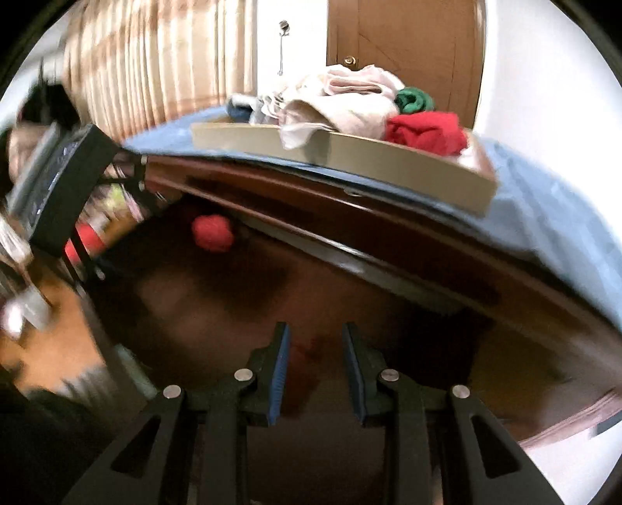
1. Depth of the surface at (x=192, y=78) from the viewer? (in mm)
around 989 millimeters
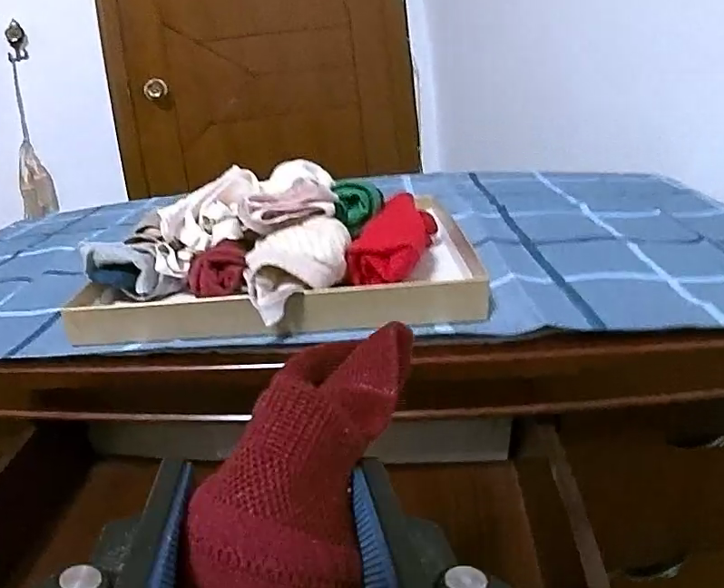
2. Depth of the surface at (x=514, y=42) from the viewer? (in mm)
around 1201 millimeters
